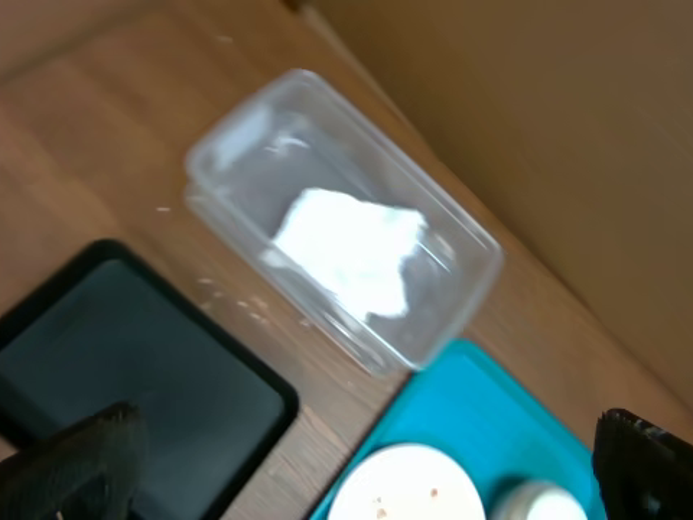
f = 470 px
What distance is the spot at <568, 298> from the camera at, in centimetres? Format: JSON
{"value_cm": 67.5}
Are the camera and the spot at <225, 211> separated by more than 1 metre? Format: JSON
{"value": false}
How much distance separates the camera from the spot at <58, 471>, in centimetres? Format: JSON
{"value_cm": 7.2}
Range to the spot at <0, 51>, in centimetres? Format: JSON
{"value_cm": 50.8}
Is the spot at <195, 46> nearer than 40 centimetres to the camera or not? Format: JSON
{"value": false}
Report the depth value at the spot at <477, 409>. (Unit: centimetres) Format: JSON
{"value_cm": 58.0}
